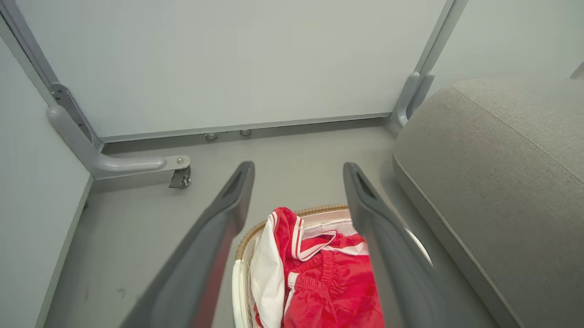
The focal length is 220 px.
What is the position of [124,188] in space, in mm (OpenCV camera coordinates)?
(-447, 88, 574)

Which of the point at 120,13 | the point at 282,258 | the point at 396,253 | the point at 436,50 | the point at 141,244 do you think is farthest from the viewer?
the point at 436,50

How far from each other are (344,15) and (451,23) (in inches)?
14.51

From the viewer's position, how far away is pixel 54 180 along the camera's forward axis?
1.242 feet

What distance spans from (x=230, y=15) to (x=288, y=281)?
0.537 meters

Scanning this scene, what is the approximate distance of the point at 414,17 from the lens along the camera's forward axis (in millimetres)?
607

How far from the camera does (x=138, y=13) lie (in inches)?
16.78

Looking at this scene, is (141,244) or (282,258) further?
(141,244)

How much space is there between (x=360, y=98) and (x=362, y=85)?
46mm

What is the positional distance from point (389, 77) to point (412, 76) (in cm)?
8.6

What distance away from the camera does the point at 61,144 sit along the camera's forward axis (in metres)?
0.408

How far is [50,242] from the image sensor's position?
0.348 meters

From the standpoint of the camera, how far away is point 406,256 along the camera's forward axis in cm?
6.3

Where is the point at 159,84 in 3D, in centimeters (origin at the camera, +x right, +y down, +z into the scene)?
(-32.5, -17.5, 53.4)

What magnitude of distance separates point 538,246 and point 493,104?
0.254m

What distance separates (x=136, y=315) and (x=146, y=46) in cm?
57.8

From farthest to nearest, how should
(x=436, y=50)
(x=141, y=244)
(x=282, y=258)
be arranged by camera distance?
(x=436, y=50)
(x=141, y=244)
(x=282, y=258)

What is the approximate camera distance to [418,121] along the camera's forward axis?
0.525 m

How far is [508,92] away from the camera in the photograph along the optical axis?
421 millimetres

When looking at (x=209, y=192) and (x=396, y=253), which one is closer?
(x=396, y=253)

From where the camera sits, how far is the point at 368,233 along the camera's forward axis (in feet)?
0.261

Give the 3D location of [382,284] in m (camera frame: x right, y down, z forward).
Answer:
(0.027, 0.039, 0.067)

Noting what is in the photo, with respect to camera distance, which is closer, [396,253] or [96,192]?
[396,253]
